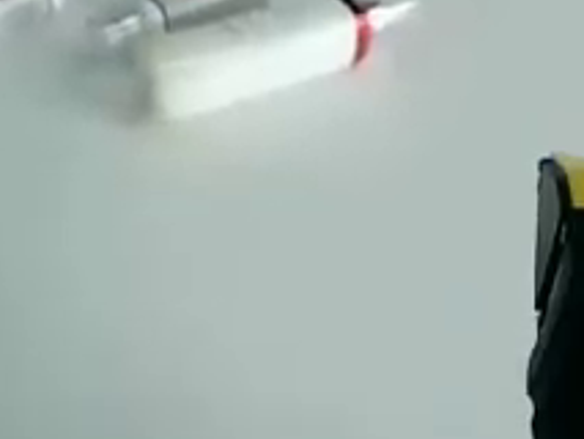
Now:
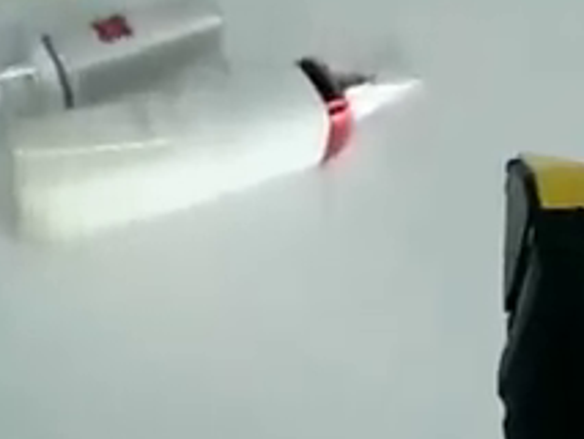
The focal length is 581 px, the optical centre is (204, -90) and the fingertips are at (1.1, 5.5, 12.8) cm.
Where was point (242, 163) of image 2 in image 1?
[298, 63]
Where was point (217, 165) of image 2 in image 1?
[281, 65]
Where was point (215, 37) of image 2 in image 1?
out of view
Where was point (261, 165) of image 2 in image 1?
[311, 65]
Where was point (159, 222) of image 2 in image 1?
[242, 105]
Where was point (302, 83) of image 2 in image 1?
[337, 6]
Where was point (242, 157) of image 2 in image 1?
[298, 59]
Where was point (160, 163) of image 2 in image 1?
[241, 64]
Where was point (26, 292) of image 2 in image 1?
[152, 158]
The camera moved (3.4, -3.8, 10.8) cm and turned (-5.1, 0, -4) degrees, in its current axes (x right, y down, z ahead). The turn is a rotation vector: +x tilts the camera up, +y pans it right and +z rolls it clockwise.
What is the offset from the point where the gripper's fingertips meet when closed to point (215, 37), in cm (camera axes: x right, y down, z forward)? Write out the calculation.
In image 1: out of view, so can't triangulate
Estimated depth ≈ 27.4 cm
Right of the camera = (x - centre x) · depth / focal length = (215 - 204) · 27.4 / 581 = 0.5 cm
Down from the camera = (y - centre y) · depth / focal length = (37 - (-90)) · 27.4 / 581 = 6.0 cm
Offset = (right, down, depth) - fingertips = (0.5, 6.0, 27.4) - (1.1, 5.5, 12.8) = (-0.6, 0.5, 14.6) cm
If I closed now, would that point be between the fingertips? no
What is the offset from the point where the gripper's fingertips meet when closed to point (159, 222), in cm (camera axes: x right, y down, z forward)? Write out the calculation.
In image 1: (242, 105)
Lens distortion: too large to triangulate
Estimated depth ≈ 19.9 cm
Right of the camera ≈ -1.7 cm
Down from the camera ≈ 11.9 cm
Offset = (right, down, depth) - fingertips = (-1.7, 11.9, 19.9) - (1.1, 5.5, 12.8) = (-2.8, 6.4, 7.1) cm
If I closed now, would that point be between the fingertips? no
